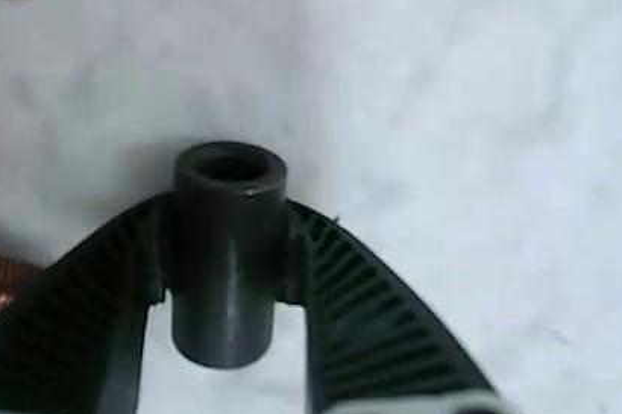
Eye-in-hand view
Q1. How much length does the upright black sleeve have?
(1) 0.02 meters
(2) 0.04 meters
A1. 2

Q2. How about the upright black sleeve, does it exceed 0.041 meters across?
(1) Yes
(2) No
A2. 2

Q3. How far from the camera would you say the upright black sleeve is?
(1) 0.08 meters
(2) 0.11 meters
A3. 2

